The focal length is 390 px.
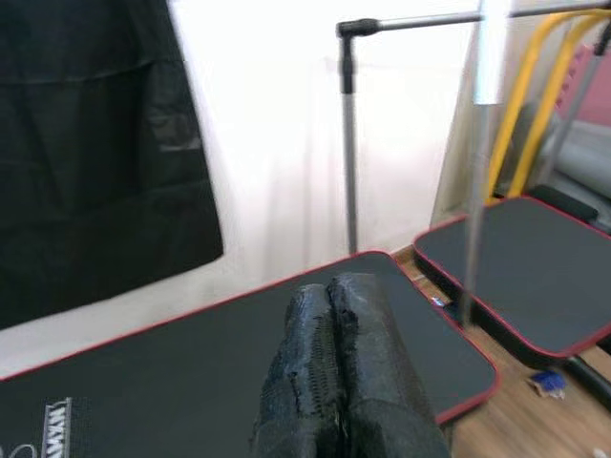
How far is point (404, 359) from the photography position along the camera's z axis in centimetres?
6.8

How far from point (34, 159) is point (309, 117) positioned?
1.534 ft

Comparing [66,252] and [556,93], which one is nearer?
[66,252]

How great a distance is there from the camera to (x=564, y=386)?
91.6 cm

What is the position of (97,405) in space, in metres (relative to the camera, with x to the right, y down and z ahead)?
(-0.246, 0.207, 0.448)

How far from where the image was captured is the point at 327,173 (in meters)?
0.861

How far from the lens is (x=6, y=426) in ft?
1.432

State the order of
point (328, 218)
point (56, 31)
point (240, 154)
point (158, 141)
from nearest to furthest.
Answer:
point (56, 31)
point (158, 141)
point (240, 154)
point (328, 218)

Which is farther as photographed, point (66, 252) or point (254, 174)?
point (254, 174)

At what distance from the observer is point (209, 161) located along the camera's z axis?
0.701 meters

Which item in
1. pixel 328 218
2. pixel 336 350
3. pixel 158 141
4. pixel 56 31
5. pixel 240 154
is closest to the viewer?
pixel 336 350

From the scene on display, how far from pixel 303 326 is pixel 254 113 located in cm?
67.4

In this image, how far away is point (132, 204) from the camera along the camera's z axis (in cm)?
60.8

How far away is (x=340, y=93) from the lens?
30.33 inches

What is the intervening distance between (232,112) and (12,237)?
1.265 ft

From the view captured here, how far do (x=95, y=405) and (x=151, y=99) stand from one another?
0.408 m

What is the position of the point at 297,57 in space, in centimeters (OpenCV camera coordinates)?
(-1.9, -30.7, 68.8)

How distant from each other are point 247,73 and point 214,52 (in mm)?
68

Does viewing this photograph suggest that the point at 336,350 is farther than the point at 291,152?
No

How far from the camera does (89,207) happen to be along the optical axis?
22.72 inches

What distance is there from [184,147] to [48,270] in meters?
0.285

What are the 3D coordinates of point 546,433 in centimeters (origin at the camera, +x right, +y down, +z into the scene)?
(53.1, 45.5, 85.1)

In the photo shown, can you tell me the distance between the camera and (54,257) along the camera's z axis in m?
0.589
